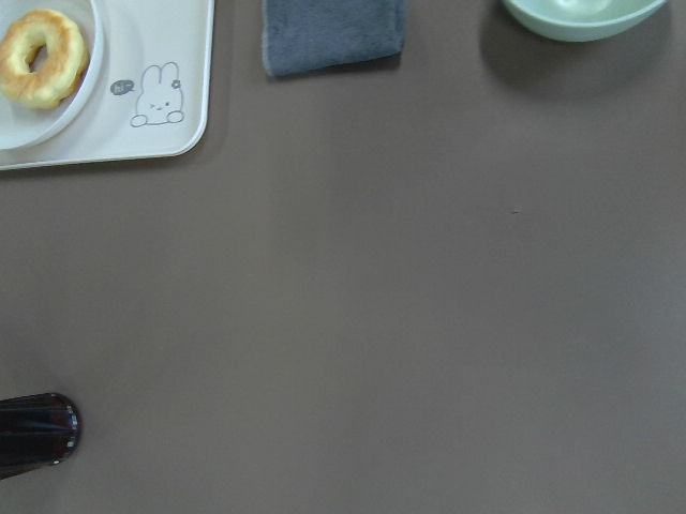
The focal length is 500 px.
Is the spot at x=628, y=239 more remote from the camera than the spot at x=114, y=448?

no

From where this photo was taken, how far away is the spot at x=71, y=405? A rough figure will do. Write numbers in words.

forty-six centimetres

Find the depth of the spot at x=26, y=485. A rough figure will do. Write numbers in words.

forty-seven centimetres

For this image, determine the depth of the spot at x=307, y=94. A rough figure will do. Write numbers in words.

forty-four centimetres

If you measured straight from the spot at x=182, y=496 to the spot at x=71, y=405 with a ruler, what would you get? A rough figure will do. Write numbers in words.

fourteen centimetres

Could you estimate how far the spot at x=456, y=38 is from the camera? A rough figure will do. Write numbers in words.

forty-one centimetres

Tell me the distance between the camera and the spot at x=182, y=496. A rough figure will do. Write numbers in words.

forty-two centimetres

